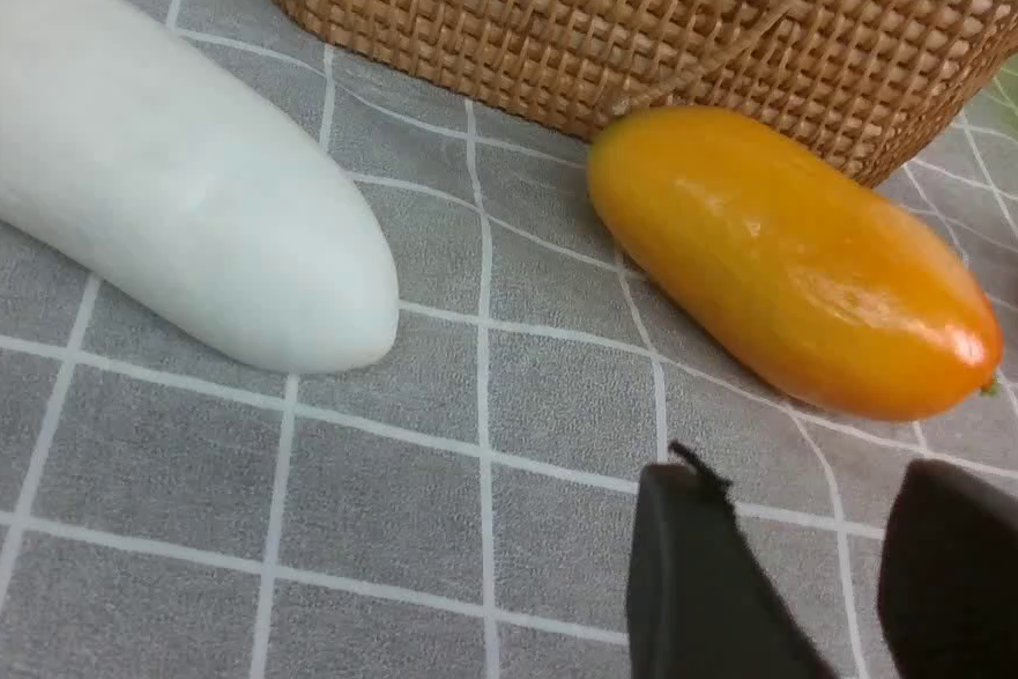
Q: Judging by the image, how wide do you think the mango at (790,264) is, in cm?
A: Approximately 5.6 centimetres.
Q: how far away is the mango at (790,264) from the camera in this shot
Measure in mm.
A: The mango at (790,264) sits about 262 millimetres away.
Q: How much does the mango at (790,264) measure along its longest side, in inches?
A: It's about 4.7 inches long.
